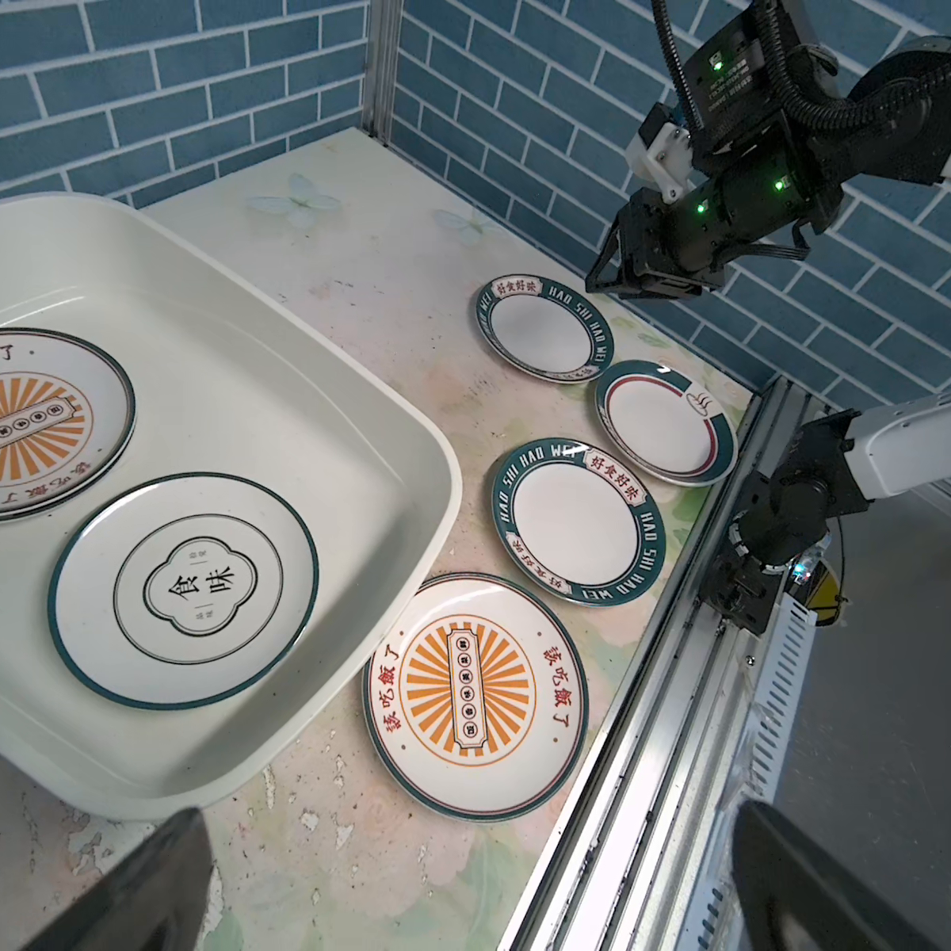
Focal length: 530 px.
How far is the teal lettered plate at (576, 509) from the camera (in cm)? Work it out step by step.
Real size ≈ 18.2 cm
Edge pixels: (510, 453), (647, 590)
Size in the image = √((647 - 510)² + (590 - 453)²) = 194 px
Depth = focal length · real size / size in the image = 530 · 18.2 / 194 = 49.7 cm
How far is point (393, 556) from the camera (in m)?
0.456
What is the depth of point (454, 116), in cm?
78.1
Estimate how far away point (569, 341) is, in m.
0.671
